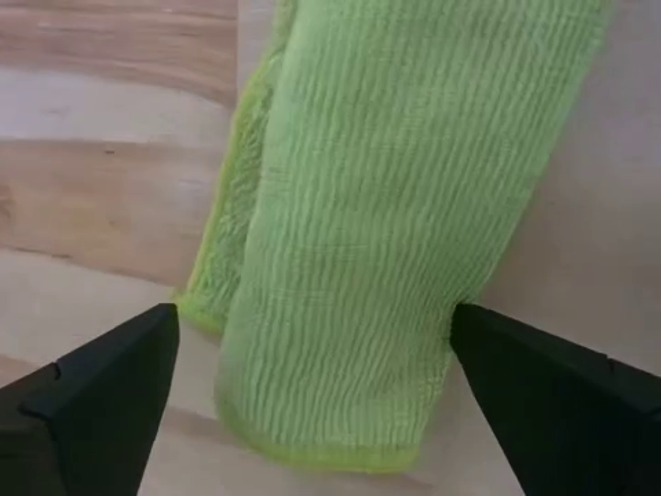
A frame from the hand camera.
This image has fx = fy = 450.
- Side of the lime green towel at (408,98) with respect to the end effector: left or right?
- Right, judging by the image.
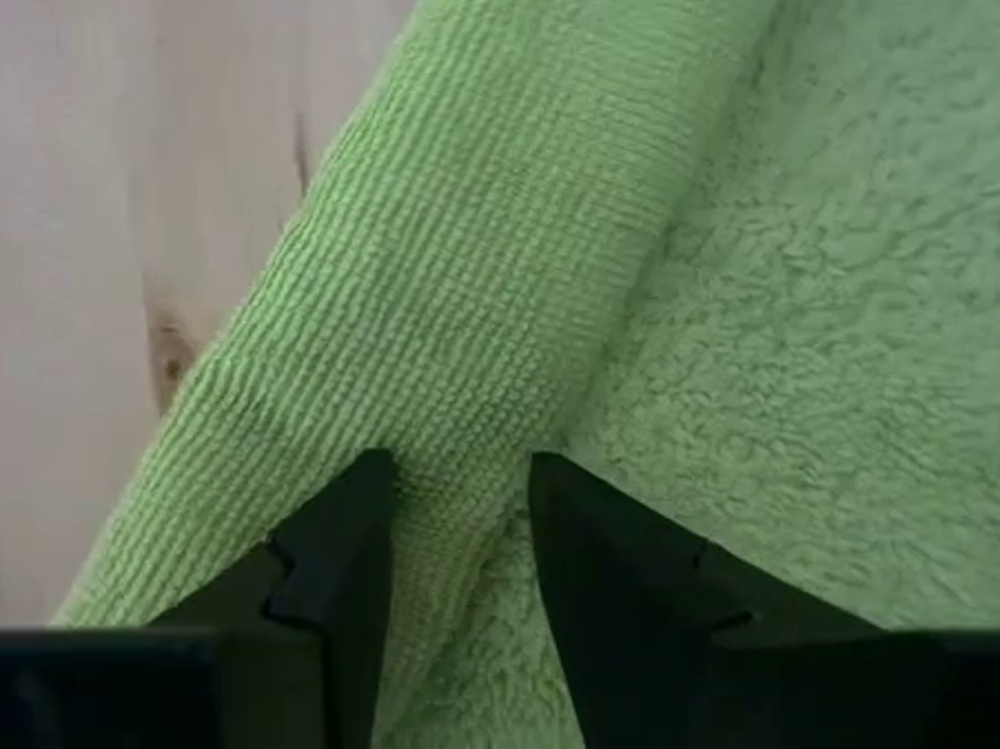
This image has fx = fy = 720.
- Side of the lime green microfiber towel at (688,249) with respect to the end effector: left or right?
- Right, judging by the image.
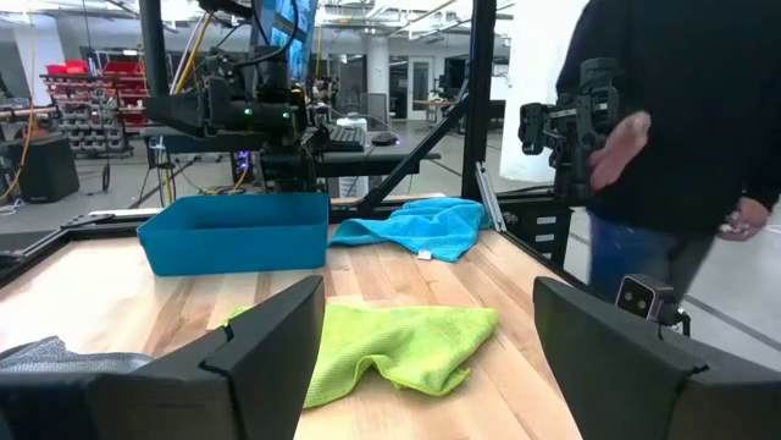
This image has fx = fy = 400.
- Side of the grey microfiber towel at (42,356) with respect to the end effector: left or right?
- Left, judging by the image.
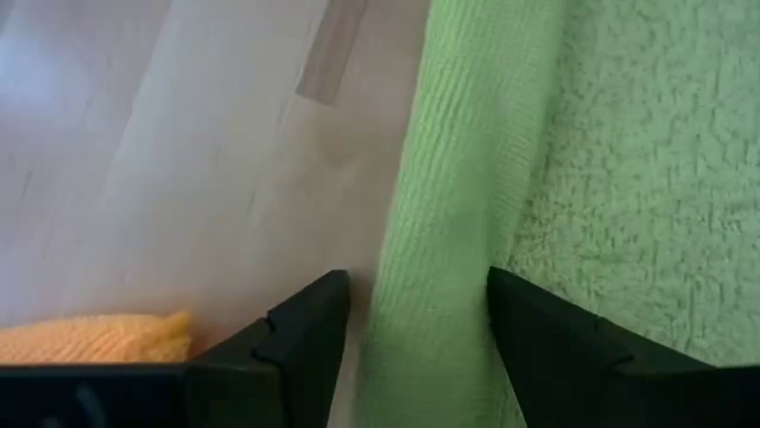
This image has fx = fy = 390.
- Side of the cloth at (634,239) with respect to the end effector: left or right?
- Right, judging by the image.
